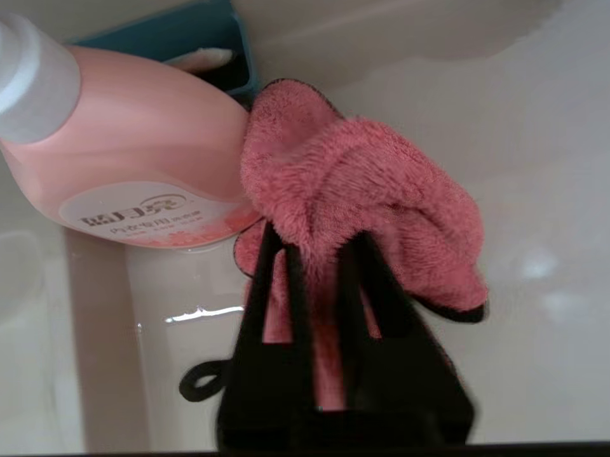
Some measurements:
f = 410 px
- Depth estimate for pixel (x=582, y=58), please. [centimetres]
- 25.1 centimetres
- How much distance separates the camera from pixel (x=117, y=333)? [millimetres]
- 252 millimetres
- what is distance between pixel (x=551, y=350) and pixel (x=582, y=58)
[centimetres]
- 17.3 centimetres
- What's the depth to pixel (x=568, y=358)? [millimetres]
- 225 millimetres
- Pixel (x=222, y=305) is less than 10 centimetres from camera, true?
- Nope
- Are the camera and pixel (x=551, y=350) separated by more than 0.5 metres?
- Nope
